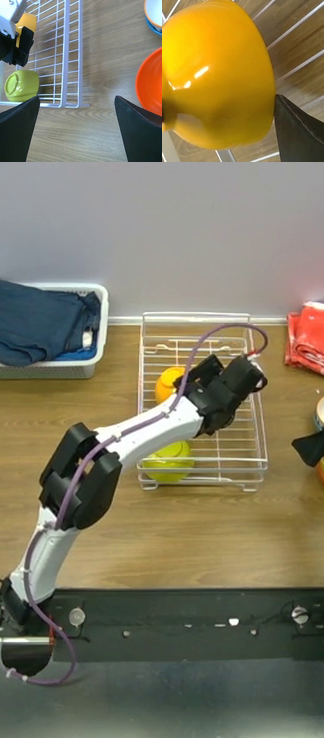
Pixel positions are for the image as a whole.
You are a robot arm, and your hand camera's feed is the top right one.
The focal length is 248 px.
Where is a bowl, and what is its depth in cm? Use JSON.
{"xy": [212, 73], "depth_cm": 13.3}
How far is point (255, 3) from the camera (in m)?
0.26
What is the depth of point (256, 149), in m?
0.29
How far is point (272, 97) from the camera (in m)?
0.14
